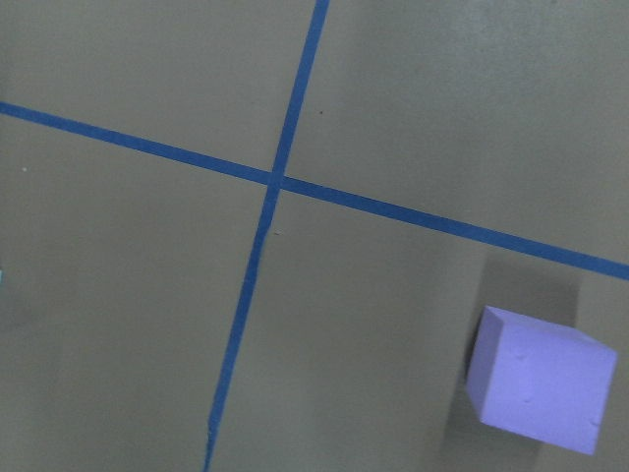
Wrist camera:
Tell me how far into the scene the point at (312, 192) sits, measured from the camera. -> 33.7 cm
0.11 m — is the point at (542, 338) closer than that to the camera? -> No
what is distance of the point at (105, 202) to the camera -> 36.7 cm
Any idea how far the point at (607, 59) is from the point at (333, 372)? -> 28.6 cm
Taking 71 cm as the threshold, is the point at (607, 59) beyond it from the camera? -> No
